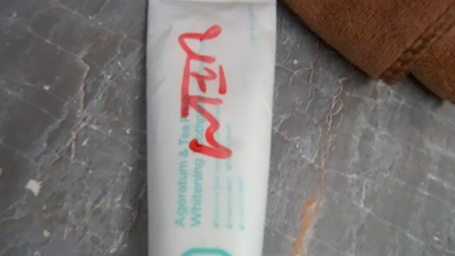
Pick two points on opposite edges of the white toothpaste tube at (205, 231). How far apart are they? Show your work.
Actual size ≈ 3.3 cm
Edges: (148, 230), (263, 233)
Apparent size = √((263 − 148)² + (233 − 230)²) = 115 px
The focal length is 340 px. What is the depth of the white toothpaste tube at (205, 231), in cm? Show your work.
Distance = focal length × actual size ÷ apparent size = 340 × 3.3 ÷ 115 = 9.8 cm
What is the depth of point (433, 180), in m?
0.134
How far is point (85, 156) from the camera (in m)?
0.108
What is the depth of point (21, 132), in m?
0.106
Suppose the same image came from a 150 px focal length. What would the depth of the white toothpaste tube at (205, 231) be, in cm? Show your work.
Distance = focal length × actual size ÷ apparent size = 150 × 3.3 ÷ 115 = 4.3 cm
